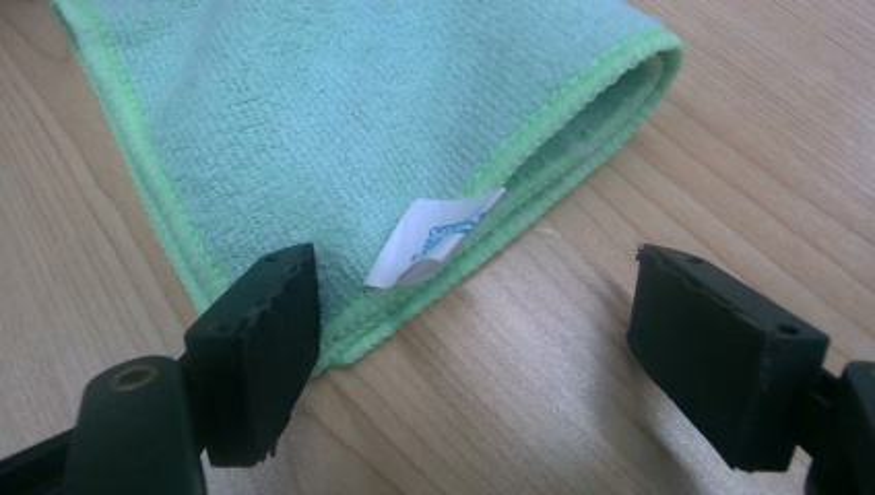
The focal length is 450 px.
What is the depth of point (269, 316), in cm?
6.9
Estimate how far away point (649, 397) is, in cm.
9.8
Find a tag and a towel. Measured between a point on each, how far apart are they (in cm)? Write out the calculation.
Tag: at (436, 223), depth ≈ 10.4 cm
Towel: at (304, 114), depth ≈ 10.6 cm
Offset across the image ≈ 4.1 cm
Depth offset = 10.6 − 10.4 = 0.2 cm
Straight-line distance = √(offset across the image² + depth offset²) = √(4.1² + 0.2²) = 4.1 cm
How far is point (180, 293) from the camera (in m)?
0.108
